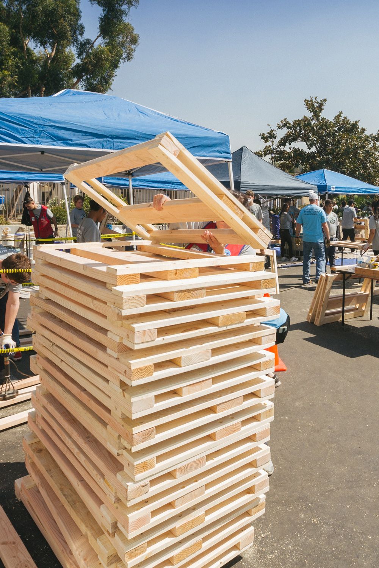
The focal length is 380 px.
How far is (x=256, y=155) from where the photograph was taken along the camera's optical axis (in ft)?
47.2

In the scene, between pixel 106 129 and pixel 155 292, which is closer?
pixel 155 292

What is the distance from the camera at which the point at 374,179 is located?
3281cm

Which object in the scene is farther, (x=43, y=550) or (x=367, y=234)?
(x=367, y=234)

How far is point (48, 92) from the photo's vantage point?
26.4 meters

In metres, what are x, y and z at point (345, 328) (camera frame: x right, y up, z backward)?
(2.92, -0.83, -7.12)

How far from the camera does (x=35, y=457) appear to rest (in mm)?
2664

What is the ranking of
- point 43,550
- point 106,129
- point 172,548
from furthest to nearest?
point 106,129 → point 43,550 → point 172,548

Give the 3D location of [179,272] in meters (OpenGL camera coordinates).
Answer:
(-0.05, 0.06, -1.82)

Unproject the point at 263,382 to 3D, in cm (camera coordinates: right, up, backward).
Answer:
(44, -58, -225)

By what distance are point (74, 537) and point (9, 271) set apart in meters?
3.18

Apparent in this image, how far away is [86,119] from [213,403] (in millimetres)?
4928

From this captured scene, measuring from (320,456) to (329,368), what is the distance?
82.6 inches

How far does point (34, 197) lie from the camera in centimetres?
2620

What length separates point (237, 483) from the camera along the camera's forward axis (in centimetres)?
228

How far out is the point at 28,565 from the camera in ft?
7.25

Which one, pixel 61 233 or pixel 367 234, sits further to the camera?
pixel 61 233

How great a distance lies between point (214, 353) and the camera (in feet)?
6.63

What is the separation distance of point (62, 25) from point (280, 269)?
23299 millimetres

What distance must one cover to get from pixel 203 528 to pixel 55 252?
74.5 inches

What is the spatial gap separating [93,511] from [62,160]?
7419mm

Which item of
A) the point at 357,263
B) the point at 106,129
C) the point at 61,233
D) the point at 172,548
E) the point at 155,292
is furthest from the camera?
the point at 61,233

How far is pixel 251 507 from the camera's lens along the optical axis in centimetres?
234
